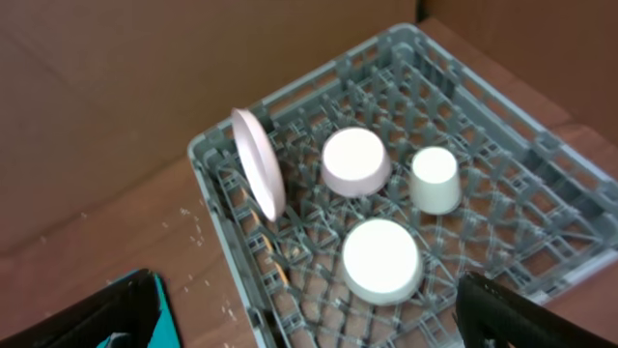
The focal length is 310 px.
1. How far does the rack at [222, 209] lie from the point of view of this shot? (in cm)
about 55cm
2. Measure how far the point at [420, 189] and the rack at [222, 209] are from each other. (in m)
about 0.33m
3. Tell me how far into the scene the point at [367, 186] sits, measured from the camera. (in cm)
about 49cm
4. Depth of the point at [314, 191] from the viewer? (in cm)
about 57cm
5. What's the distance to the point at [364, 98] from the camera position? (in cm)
about 63cm
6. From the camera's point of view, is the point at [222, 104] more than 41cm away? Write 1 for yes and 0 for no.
1
